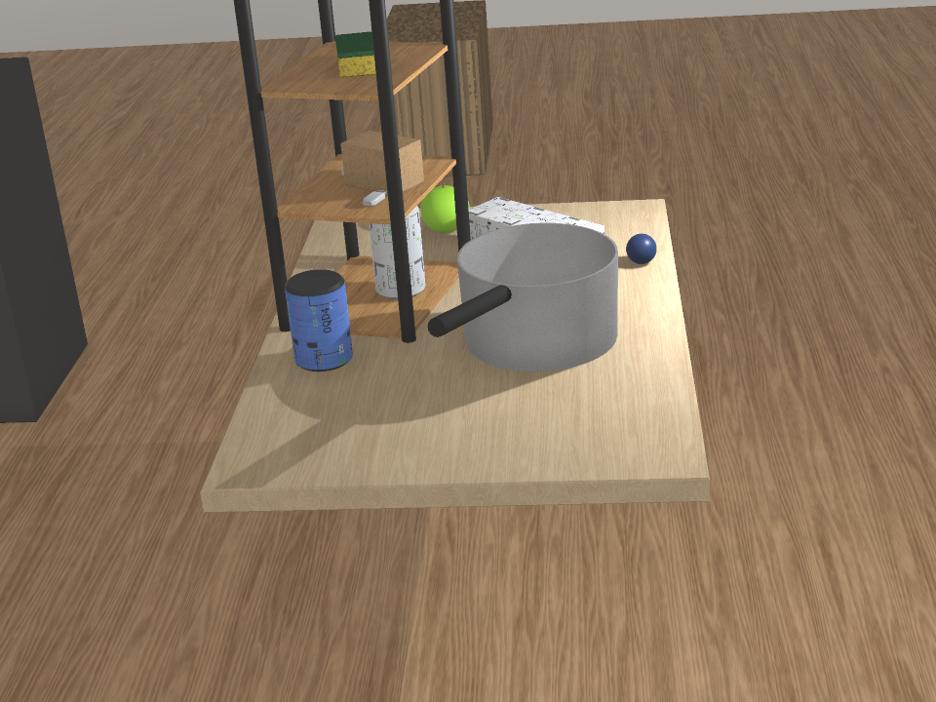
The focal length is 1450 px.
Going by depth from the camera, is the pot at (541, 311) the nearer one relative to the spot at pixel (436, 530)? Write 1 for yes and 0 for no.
1
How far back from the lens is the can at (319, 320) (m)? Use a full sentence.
The camera sees the can at (319, 320) at a depth of 1.76 metres.
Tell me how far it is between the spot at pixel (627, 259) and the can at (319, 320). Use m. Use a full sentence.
The Euclidean distance from the spot at pixel (627, 259) to the can at (319, 320) measures 0.50 metres.
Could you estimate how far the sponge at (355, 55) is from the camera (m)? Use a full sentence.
From the look of it, the sponge at (355, 55) is 1.79 metres from the camera.
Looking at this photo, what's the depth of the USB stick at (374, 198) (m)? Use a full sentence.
In camera coordinates, the USB stick at (374, 198) has a depth of 1.84 metres.
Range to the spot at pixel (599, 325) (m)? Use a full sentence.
The camera sees the spot at pixel (599, 325) at a depth of 1.77 metres.
